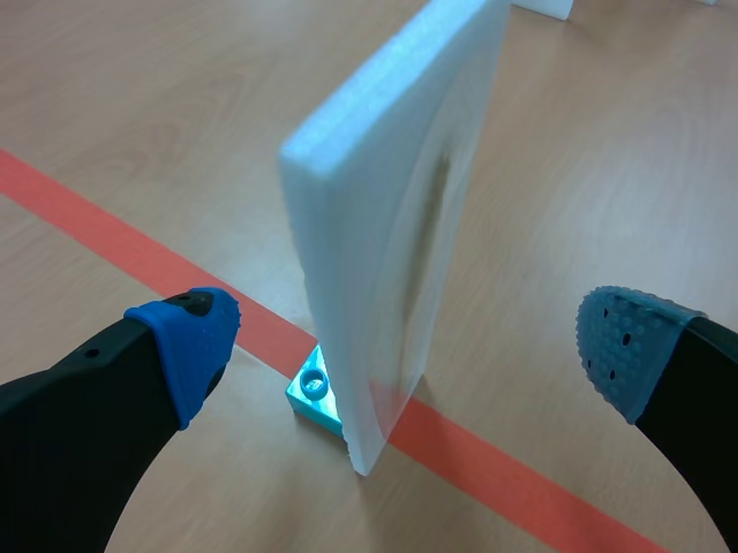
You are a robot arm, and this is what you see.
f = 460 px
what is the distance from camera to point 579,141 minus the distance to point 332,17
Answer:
-5.6 cm
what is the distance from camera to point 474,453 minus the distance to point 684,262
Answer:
-4.7 cm
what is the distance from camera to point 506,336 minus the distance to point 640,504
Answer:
3.2 cm
